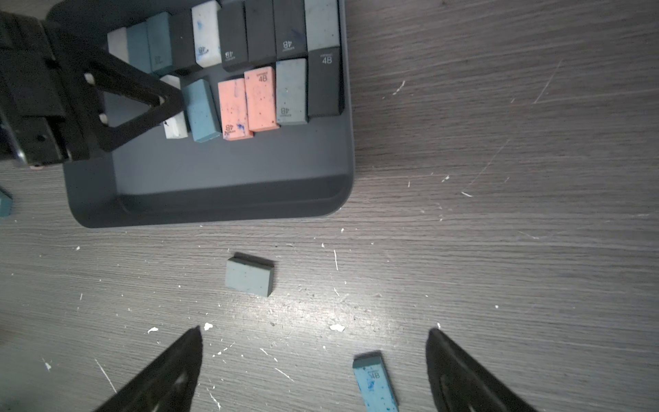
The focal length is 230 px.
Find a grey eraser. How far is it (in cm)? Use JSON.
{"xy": [248, 278], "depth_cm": 21.4}
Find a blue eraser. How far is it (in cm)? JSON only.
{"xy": [200, 106], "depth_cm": 20.5}
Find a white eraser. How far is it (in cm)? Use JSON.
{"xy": [207, 46], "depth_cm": 19.9}
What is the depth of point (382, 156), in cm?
18.1
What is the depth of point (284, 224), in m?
0.210
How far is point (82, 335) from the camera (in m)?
0.301
